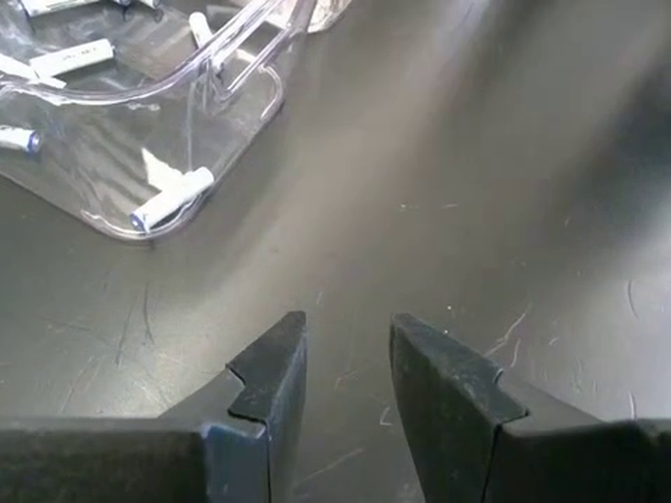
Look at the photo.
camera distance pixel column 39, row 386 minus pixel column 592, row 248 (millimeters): -108
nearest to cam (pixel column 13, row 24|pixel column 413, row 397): pixel column 413, row 397
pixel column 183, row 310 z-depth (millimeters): 207
